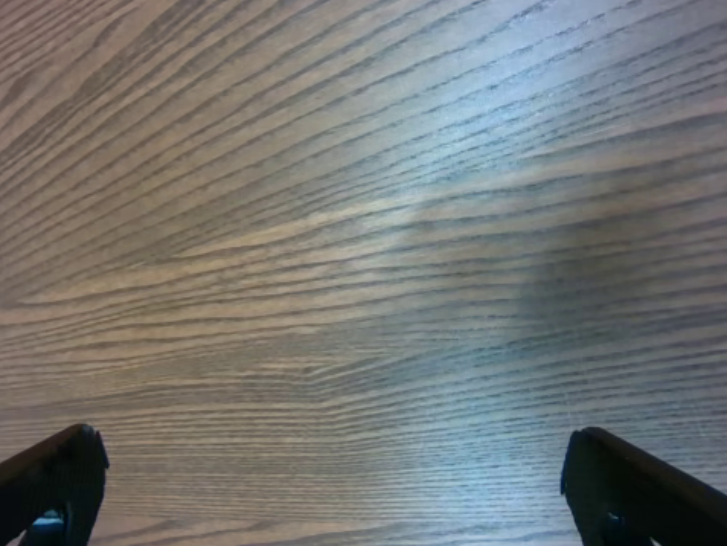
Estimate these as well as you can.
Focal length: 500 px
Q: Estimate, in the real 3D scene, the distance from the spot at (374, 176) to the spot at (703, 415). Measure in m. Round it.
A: The spot at (374, 176) and the spot at (703, 415) sit about 0.16 m from each other.
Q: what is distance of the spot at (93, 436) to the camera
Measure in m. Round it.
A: The distance from the camera to the spot at (93, 436) is 0.09 m.
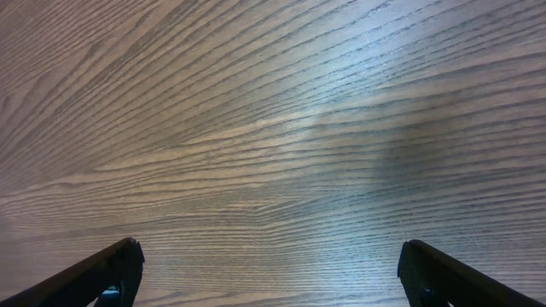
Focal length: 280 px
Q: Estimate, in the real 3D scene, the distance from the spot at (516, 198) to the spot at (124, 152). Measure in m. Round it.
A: The spot at (516, 198) and the spot at (124, 152) sit about 0.34 m from each other.
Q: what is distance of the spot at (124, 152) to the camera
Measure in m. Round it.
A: The distance from the camera to the spot at (124, 152) is 0.30 m.
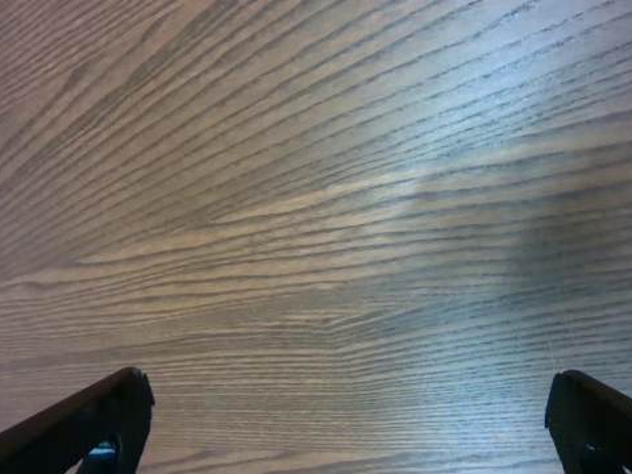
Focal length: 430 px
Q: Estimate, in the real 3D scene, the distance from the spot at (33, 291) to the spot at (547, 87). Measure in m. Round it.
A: The spot at (33, 291) and the spot at (547, 87) sit about 0.41 m from each other.
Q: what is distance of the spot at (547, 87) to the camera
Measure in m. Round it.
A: The distance from the camera to the spot at (547, 87) is 0.18 m.
